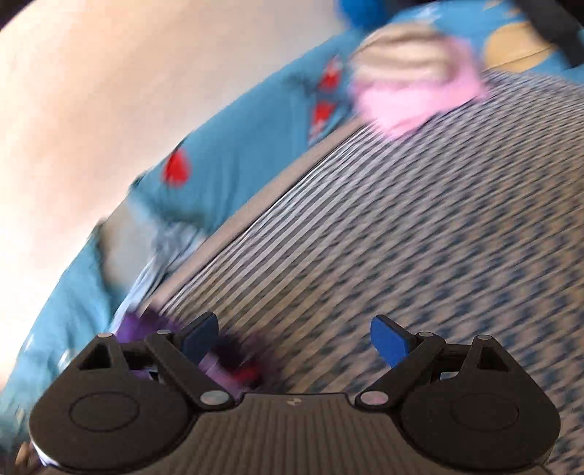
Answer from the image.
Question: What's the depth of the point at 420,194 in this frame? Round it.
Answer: about 26 cm

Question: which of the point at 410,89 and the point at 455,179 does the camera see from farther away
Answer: the point at 410,89

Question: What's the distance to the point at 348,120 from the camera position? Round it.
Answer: about 46 cm

